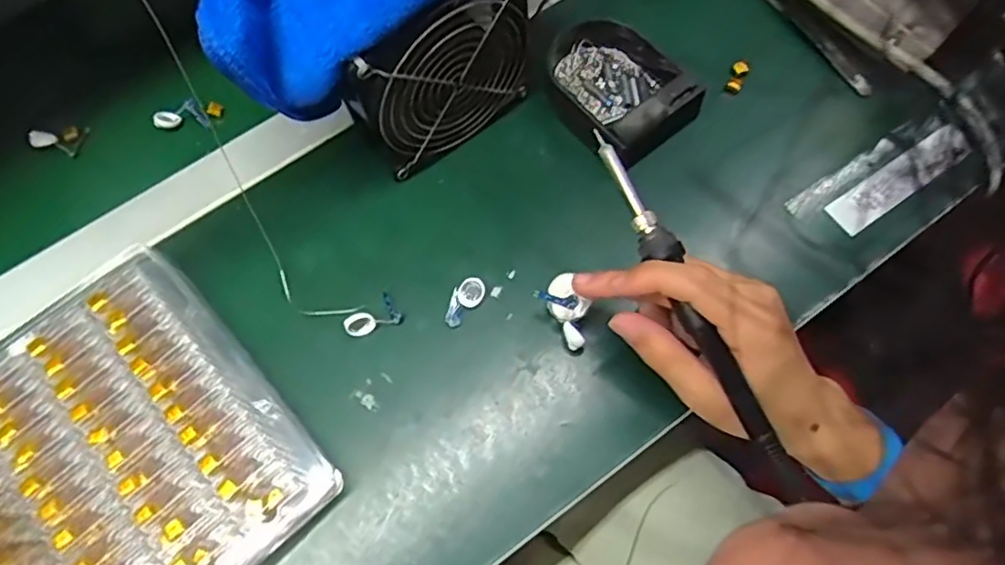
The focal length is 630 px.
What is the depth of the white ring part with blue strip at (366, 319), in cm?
39.5
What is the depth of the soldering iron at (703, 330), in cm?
32.0
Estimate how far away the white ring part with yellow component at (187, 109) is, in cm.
47.3
